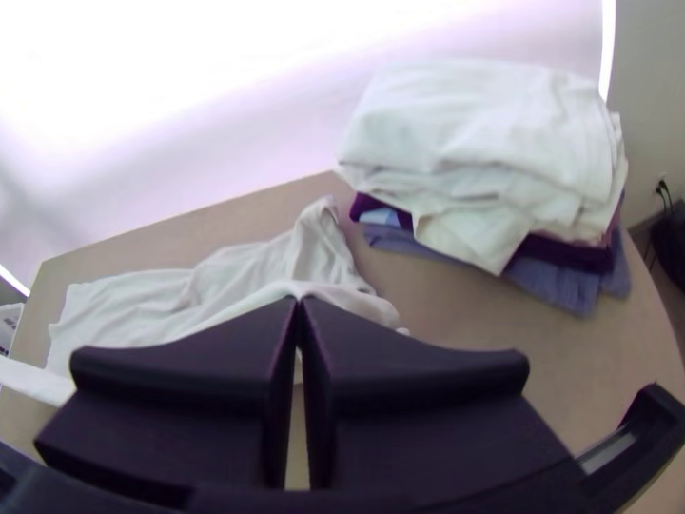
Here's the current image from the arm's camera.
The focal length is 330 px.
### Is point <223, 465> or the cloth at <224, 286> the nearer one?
point <223, 465>

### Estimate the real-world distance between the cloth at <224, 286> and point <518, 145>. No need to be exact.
approximately 37 centimeters

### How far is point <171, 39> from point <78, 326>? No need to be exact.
approximately 53 centimeters

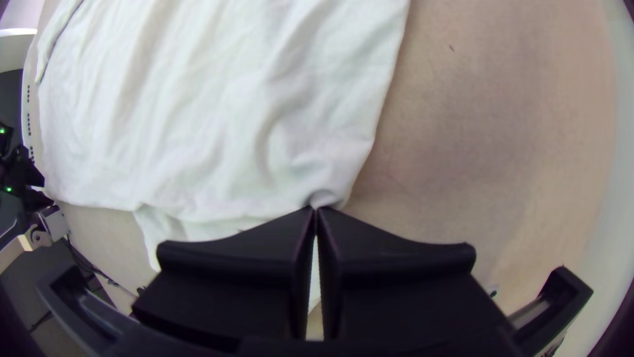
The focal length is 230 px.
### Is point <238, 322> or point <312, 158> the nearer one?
point <238, 322>

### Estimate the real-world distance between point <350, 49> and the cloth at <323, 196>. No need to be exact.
approximately 7 centimeters

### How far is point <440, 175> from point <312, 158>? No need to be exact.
approximately 7 centimeters

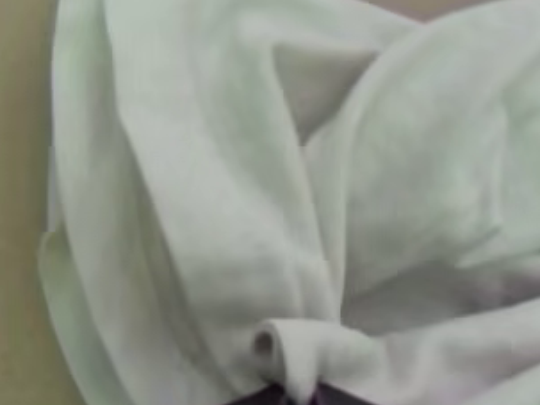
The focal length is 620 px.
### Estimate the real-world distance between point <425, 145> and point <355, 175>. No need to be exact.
approximately 2 centimeters

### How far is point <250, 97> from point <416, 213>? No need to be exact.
approximately 5 centimeters

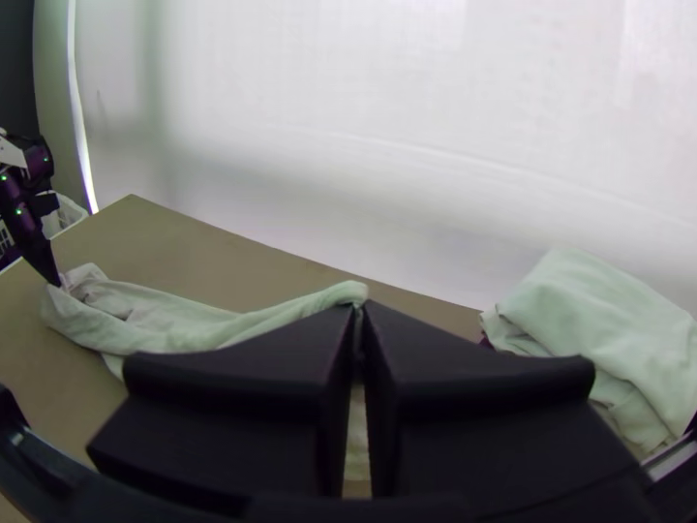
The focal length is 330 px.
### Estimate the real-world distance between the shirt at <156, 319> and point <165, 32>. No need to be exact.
approximately 59 centimeters

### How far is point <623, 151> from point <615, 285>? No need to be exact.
approximately 22 centimeters

